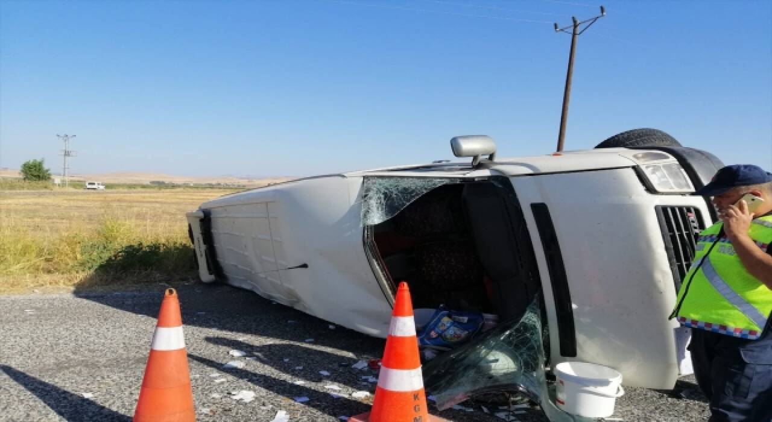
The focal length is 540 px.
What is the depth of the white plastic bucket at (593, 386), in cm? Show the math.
Endpoints: (555, 390), (624, 390)
Real size: about 36.8 cm
Apparent size = 624 - 555 = 69 px
Depth = focal length * real size / apparent size = 540 * 36.8 / 69 = 288.0 cm
